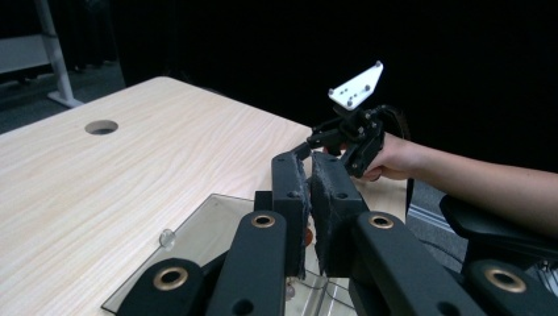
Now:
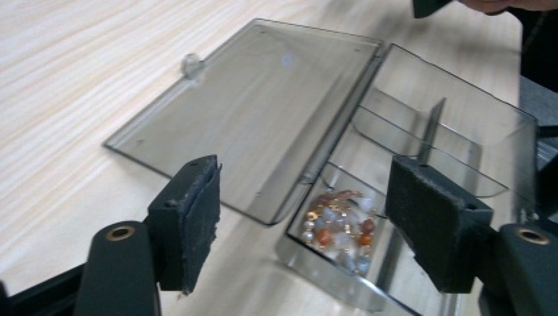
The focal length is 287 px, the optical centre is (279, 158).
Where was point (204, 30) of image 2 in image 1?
[176, 207]
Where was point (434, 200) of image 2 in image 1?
on the gripper
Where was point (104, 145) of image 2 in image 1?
[102, 307]
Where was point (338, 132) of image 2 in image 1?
hidden
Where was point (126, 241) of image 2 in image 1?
on the gripper
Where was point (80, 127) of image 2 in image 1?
[85, 294]
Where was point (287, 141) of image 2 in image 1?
hidden
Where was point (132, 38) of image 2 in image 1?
[125, 220]
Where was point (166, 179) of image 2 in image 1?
out of view
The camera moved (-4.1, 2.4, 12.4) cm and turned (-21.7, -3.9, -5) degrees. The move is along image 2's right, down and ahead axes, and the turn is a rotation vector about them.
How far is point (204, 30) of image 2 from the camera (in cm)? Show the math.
In image 1: (176, 207)
Lens distortion: small
Without the rotation = (176, 207) rotated by (21.7, 3.9, 5) degrees = (197, 89)
Shift in y = 89 - 30 = 59 px
Pixels from centre = 89 - 158 = -69 px
Depth = (focal length · move down - pixels from centre · move ahead) / shift = (287 · 2.4 - (-69) · 12.4) / 59 = (688.8 - (-855.6)) / 59 = 1544.4 / 59 = 26.2 cm
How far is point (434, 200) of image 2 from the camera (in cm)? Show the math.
In image 1: it moves with the camera, so can't triangulate
Depth ≈ 7.7 cm
